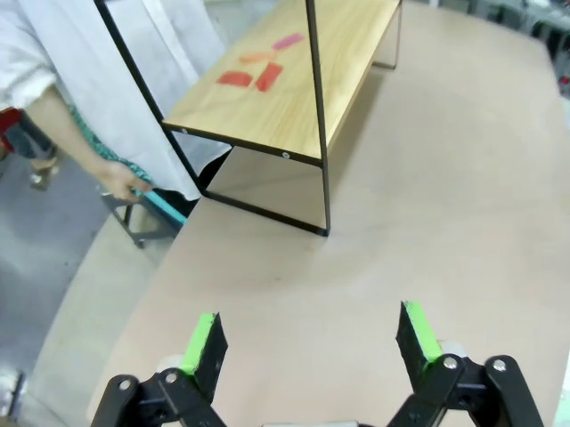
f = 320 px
Question: Which has more distance from the camera: the point at (70, 301) or the point at (175, 261)?
Answer: the point at (70, 301)

Question: Which has more distance from the camera: the point at (281, 100) or the point at (166, 207)?
Answer: the point at (166, 207)

Question: Which has more distance from the camera: the point at (290, 201) or the point at (455, 56)?
Answer: the point at (455, 56)

Question: How far from the camera would you say the point at (246, 153) is, in centimetres?
Answer: about 52 centimetres

Question: how far between the point at (70, 301) and the point at (166, 207)
[centimetres]
Answer: about 123 centimetres

Question: Estimate the distance that separates the point at (455, 56) and the point at (175, 261). [centimetres]
Answer: about 70 centimetres

